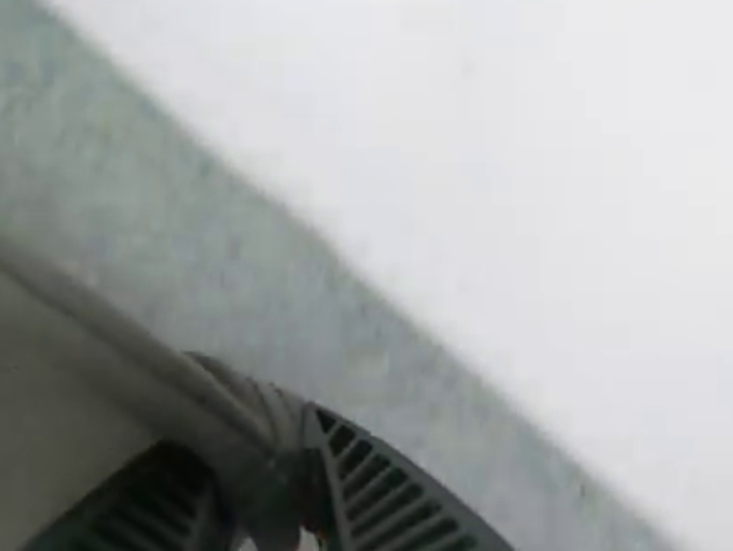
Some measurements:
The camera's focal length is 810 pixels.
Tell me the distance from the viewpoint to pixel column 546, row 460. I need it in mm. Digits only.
430
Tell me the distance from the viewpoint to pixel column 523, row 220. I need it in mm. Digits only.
349
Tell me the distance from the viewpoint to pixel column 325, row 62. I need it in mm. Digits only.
325
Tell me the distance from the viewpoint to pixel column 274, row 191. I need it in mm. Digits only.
377
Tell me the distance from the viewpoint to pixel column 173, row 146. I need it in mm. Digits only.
344
